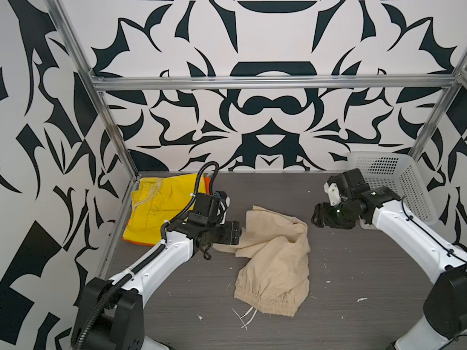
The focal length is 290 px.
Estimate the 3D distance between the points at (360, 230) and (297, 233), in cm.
27.1
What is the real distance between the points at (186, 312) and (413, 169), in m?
0.995
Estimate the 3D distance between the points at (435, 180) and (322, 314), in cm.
68.3
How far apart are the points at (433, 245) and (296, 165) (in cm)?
81.2
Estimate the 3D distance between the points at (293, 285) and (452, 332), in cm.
44.4
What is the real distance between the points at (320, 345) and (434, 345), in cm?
32.9
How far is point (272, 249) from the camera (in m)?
0.895
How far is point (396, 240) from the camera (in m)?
0.572
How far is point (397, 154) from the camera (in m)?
1.186
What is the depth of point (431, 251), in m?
0.497
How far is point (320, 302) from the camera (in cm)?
89.2
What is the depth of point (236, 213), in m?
0.990
